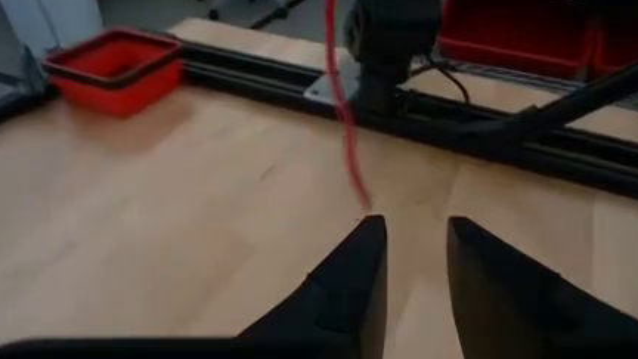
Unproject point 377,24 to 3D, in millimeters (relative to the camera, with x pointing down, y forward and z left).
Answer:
(-145, 437, -54)

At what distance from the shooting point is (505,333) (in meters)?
0.07

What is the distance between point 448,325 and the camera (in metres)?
0.34

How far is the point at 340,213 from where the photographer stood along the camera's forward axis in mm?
431

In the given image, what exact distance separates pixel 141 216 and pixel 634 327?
424 mm

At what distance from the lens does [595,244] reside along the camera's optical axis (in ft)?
1.28

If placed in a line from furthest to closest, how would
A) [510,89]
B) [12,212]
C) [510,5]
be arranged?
[510,5]
[510,89]
[12,212]

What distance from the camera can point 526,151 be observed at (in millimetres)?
464

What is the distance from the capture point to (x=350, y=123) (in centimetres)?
53.1

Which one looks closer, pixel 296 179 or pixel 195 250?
pixel 195 250

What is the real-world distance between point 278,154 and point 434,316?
236 millimetres

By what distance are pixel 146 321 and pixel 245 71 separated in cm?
36.0

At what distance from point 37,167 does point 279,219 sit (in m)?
0.25

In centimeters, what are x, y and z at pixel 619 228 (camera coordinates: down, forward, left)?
(4.5, 40.4, -27.1)

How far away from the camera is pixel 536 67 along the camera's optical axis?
5.533 feet

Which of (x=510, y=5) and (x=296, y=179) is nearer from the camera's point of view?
(x=296, y=179)

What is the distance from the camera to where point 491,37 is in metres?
1.78

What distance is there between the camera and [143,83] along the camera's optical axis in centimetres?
55.5

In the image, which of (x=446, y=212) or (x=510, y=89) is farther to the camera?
(x=510, y=89)

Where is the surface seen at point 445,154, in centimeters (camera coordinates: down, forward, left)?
(-2.7, 49.3, -13.4)

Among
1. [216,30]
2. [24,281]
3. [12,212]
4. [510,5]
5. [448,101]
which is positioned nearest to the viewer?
[24,281]

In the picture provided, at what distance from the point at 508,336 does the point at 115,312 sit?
347 millimetres

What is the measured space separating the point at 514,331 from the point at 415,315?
294mm
